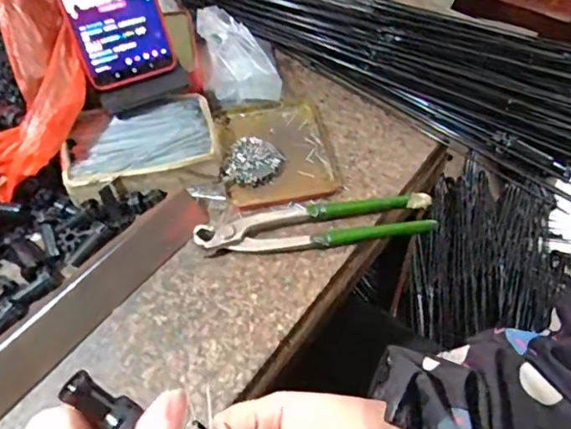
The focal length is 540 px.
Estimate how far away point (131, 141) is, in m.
0.46
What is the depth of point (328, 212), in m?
0.45
